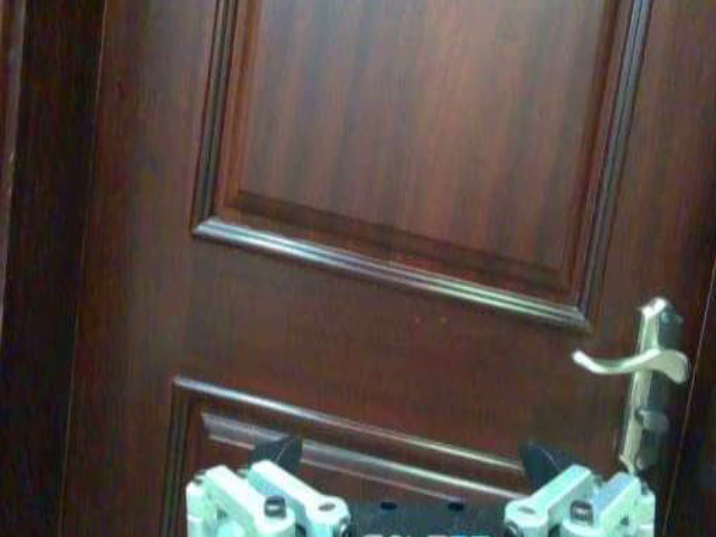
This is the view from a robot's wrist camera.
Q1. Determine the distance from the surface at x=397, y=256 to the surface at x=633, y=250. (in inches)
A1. Looks like 10.0 inches.

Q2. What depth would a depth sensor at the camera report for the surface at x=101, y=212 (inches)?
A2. I'd say 20.6 inches.

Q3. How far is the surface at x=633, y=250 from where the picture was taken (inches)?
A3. Its depth is about 18.6 inches.

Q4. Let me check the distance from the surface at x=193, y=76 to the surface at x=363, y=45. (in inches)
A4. About 7.3 inches.

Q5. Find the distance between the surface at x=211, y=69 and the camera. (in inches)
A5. 20.1 inches or so.

